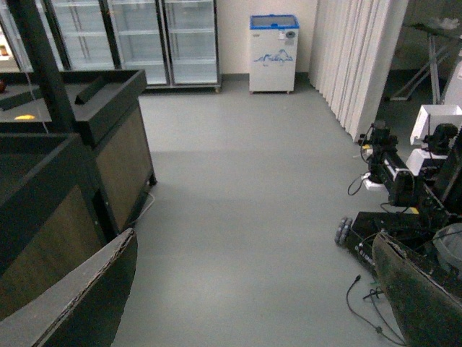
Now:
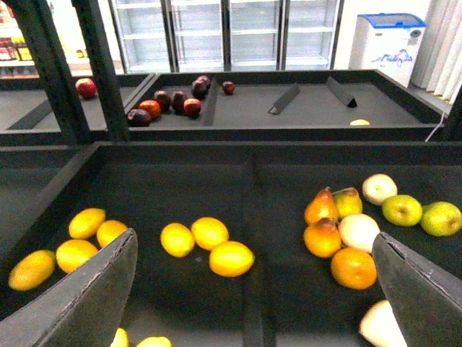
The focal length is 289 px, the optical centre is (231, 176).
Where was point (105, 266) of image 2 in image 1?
on the gripper
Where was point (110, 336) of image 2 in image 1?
on the gripper
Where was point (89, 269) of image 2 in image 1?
on the gripper
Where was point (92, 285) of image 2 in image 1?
on the gripper
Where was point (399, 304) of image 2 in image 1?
on the gripper
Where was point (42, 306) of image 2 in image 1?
on the gripper
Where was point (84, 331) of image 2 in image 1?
on the gripper
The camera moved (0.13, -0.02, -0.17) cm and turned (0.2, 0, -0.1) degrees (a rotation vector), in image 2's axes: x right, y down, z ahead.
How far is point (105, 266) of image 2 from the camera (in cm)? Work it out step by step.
Match in image 1: it moves with the camera, so can't triangulate
Estimated depth ≈ 7.8 cm
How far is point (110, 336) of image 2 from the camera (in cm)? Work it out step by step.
Match in image 1: it moves with the camera, so can't triangulate
Estimated depth ≈ 8.2 cm
